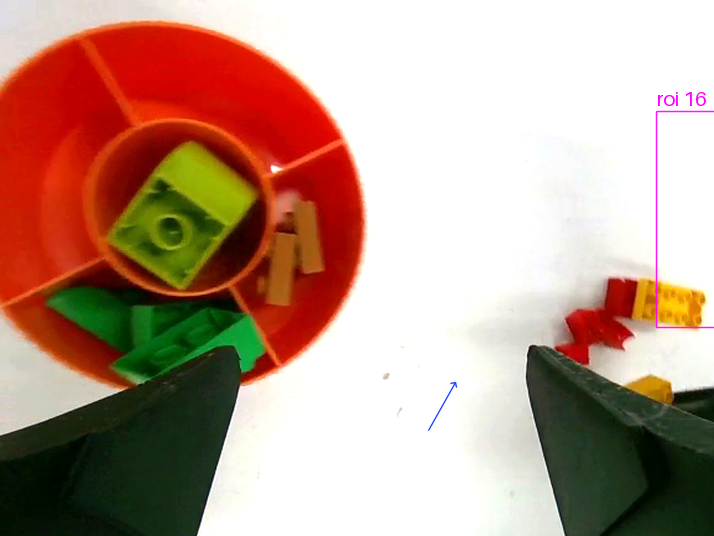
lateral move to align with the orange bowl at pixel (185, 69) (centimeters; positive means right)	-8.7
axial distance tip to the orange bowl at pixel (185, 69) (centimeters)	13.0
